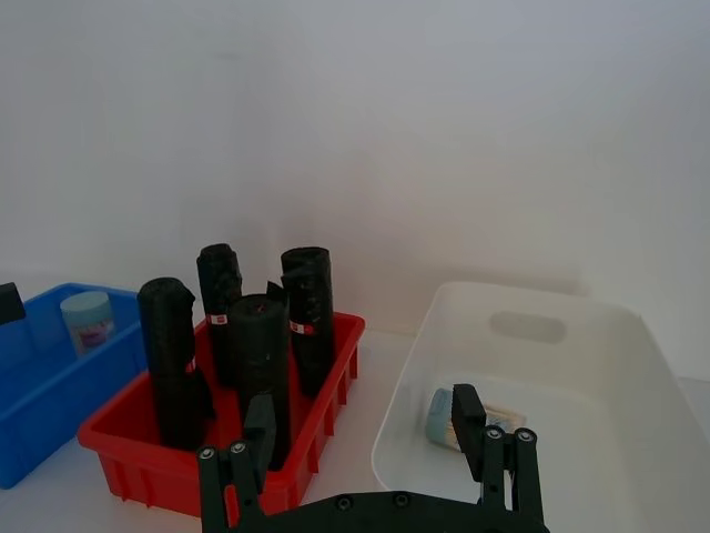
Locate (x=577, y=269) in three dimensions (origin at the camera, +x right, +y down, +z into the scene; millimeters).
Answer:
(260, 3, 504)

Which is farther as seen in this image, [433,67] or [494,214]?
[494,214]

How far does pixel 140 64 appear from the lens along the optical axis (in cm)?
56.5

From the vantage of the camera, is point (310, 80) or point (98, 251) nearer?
point (310, 80)

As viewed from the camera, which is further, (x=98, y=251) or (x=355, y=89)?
(x=98, y=251)

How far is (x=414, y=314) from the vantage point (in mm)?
590

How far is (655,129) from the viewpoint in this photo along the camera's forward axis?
431 millimetres

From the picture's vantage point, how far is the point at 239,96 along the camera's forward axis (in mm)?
543

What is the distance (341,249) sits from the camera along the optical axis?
1.916 ft

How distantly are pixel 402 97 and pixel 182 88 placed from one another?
28.8 cm

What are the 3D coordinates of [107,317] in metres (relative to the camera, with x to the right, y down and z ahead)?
(-0.290, 0.059, 0.510)

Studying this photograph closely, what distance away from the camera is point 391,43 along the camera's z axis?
47.1 cm

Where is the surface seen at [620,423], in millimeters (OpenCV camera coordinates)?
(252, 148, 408)

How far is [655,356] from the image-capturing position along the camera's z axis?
366mm

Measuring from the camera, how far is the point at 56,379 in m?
0.393

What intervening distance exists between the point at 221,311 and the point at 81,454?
0.597ft

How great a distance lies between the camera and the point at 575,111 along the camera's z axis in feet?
1.461

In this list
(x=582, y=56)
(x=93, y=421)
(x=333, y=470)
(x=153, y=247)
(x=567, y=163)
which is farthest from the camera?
(x=153, y=247)

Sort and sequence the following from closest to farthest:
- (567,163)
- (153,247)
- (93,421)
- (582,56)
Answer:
(93,421)
(582,56)
(567,163)
(153,247)

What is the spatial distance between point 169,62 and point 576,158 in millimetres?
501

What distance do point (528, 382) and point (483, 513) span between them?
1.365ft

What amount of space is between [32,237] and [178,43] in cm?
44.9

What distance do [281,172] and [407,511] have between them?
1.659 ft
